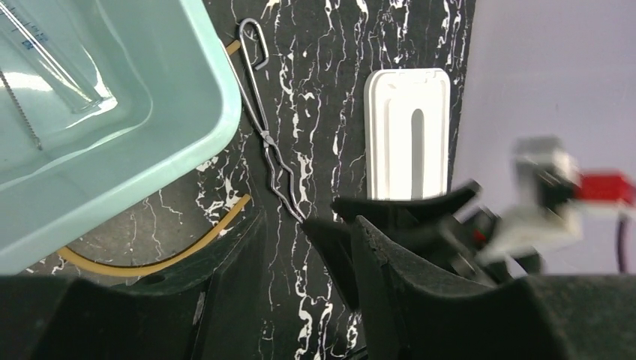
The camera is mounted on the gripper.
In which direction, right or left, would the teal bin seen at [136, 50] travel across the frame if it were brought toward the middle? Right
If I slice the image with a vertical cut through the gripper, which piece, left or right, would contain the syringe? Left
